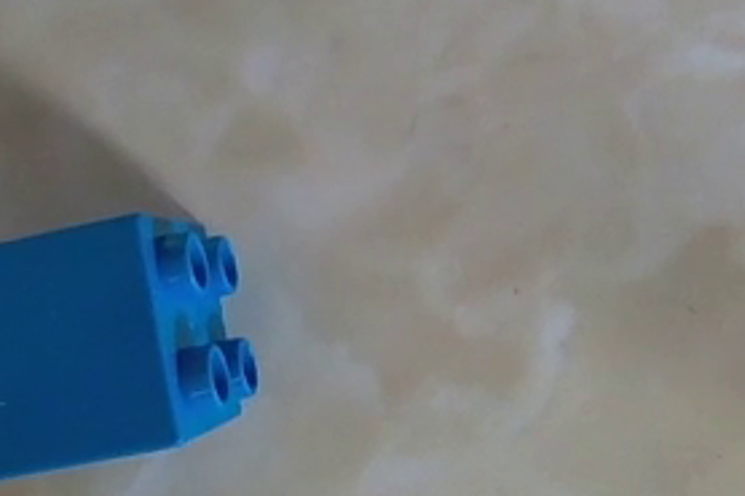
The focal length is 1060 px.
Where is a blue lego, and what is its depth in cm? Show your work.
Pixel: (60, 349)
Edge pixels: (51, 235), (93, 459)
Size in the image = √((93 − 51)² + (459 − 235)²) = 228 px
True size ≈ 3.0 cm
Depth = focal length × true size ÷ size in the image = 1060 × 3.0 ÷ 228 = 13.9 cm
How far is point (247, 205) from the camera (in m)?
0.171
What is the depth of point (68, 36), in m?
0.176
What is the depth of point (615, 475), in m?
0.161
